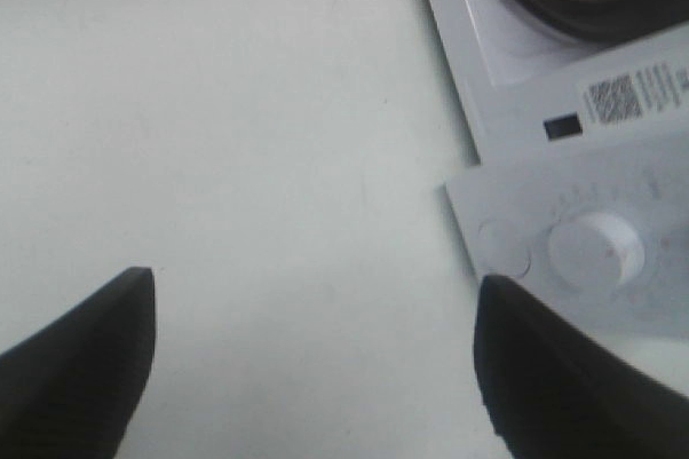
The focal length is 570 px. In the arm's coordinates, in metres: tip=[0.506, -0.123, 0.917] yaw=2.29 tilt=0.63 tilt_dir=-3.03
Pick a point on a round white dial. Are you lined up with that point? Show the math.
Round white dial: pixel (594, 250)
Spot straight below the gripper: (176, 273)
Offset right in the image ≈ 0.174 m
Offset up in the image ≈ 0.012 m
Image right, in the arm's axes = (cos(yaw), sin(yaw)) = (cos(2.29), sin(2.29)) = (-0.659, 0.752)
Image up, in the arm's axes = (-sin(yaw), cos(yaw)) = (-0.752, -0.659)
Move = offset right × image right + offset up × image up = 0.174 × (-0.659, 0.752) + 0.012 × (-0.752, -0.659) = (-0.124, 0.123) m
New position = tip + move = (0.506, -0.123) + (-0.124, 0.123) = (0.382, 0.000) m
Distance to move = √((-0.124)² + 0.123²) = 0.175 m
Lined up (within 0.02 m)? 0.175 ≥ 0.02, so no
